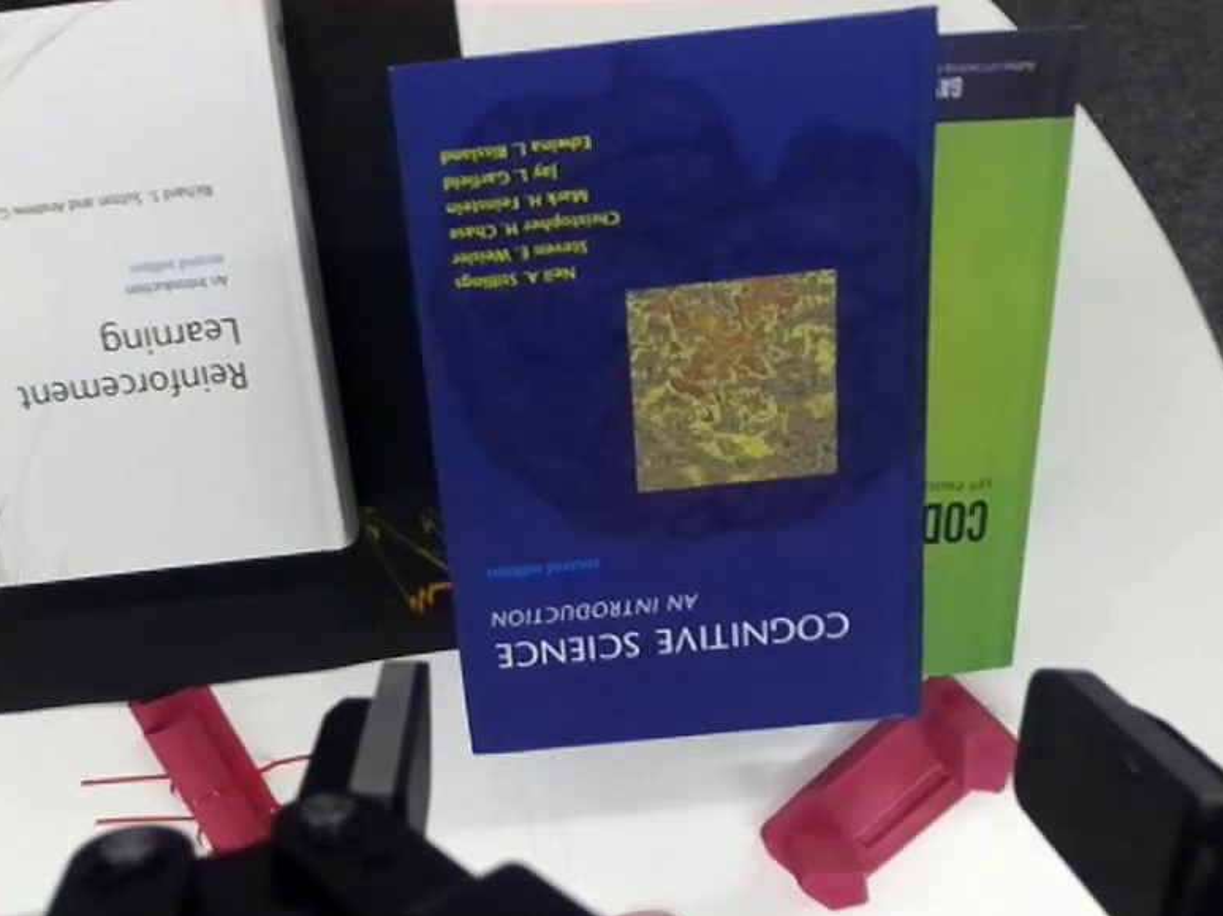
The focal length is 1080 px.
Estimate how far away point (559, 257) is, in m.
0.386
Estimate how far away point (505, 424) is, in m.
0.404
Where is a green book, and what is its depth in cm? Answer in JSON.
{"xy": [991, 348], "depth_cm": 43.2}
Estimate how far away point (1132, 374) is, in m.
0.523
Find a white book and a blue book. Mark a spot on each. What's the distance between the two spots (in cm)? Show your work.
White book: at (97, 301), depth ≈ 46.9 cm
Blue book: at (682, 380), depth ≈ 39.9 cm
Difference in the image plane ≈ 24.6 cm
Depth difference = 46.9 - 39.9 = 7.0 cm
Straight-line distance = √(difference in the image plane² + depth difference²) = √(24.6² + 7.0²) = 25.6 cm
